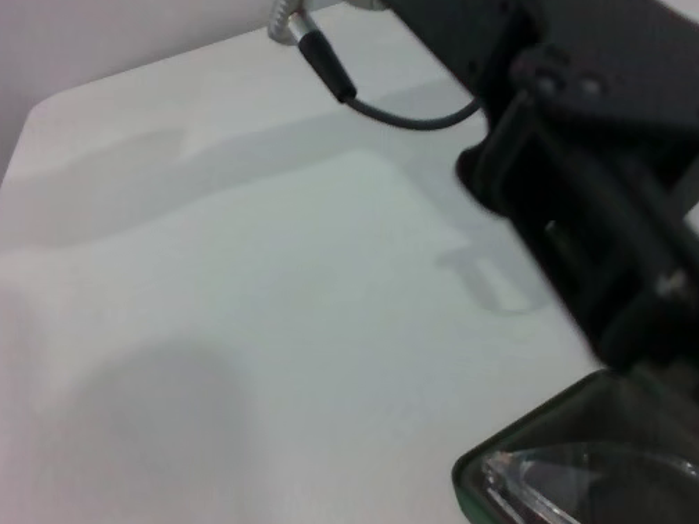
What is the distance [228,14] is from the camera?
0.646 meters

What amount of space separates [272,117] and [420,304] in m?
0.223

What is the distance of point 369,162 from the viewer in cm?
44.3

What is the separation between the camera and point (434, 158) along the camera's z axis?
0.430 metres

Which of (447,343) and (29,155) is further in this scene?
(29,155)

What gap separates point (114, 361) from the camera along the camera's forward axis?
0.356 meters

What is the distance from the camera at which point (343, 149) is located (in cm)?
46.3

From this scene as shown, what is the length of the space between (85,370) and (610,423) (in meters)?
0.218

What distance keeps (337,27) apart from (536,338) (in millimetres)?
378

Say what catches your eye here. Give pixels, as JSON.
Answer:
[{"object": "transparent lens", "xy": [623, 502]}]

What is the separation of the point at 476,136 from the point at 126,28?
318 mm

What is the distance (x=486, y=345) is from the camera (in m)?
0.309

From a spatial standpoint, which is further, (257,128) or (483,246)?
(257,128)

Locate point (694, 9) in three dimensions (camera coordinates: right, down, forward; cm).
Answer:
(19.6, -14.4, 48.3)

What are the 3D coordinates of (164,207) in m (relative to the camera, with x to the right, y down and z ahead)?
(-0.100, -0.029, 0.457)

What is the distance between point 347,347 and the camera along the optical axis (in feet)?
1.075

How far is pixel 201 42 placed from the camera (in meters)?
0.652

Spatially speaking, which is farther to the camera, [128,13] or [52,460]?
[128,13]
